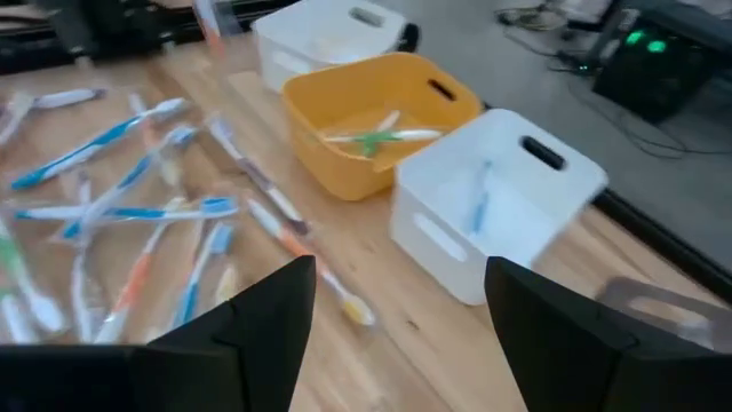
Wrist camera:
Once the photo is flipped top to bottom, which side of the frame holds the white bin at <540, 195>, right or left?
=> Right
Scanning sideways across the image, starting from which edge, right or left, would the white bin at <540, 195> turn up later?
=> Left
